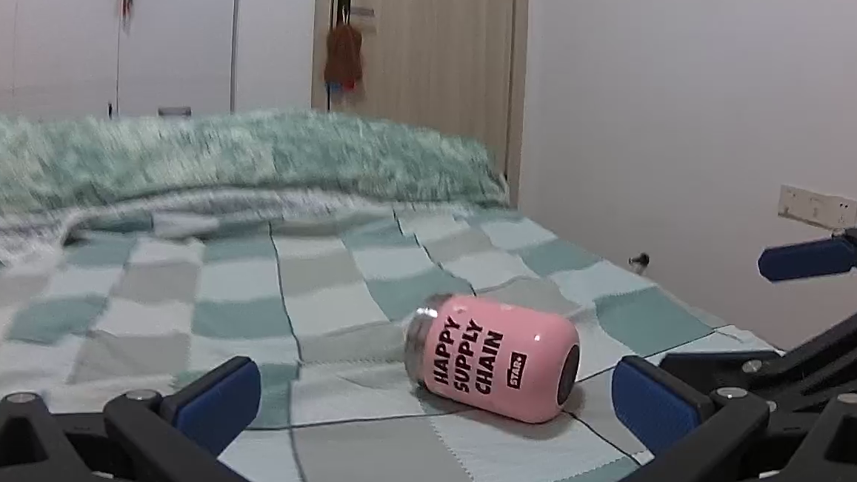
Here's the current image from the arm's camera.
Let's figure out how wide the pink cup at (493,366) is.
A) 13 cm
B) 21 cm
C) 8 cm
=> C) 8 cm
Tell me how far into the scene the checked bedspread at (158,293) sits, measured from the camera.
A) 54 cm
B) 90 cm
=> A) 54 cm
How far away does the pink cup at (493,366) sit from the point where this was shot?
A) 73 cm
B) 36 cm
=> B) 36 cm
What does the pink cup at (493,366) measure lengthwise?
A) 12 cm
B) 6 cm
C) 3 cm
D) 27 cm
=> A) 12 cm
